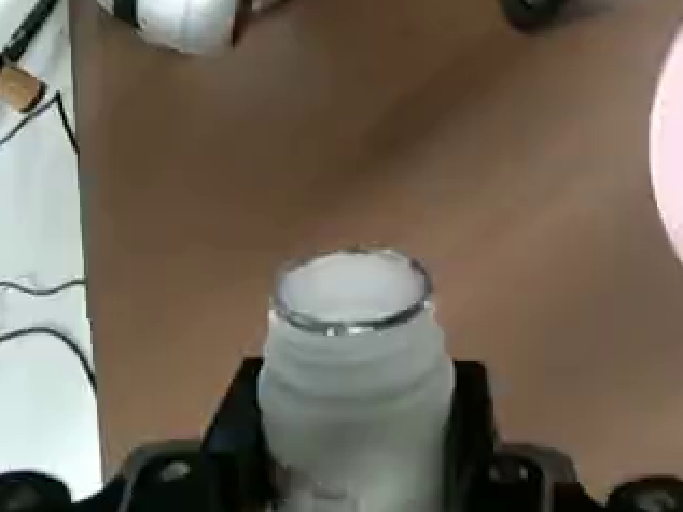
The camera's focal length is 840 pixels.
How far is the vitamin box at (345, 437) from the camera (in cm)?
13.2
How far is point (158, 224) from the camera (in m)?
0.709
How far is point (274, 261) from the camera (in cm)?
60.8
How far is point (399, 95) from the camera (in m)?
0.624
